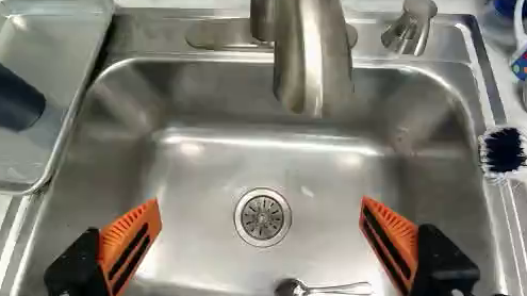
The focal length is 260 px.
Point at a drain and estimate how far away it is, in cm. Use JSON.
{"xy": [263, 218], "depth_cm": 51.3}
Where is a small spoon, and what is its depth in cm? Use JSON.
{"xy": [340, 289], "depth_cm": 44.8}
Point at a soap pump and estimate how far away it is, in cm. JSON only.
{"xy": [414, 22], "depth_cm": 32.1}
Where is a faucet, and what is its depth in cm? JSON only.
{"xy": [311, 30], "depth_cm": 14.5}
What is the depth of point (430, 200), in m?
0.377
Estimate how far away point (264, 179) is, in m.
0.531
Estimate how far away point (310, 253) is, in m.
0.479
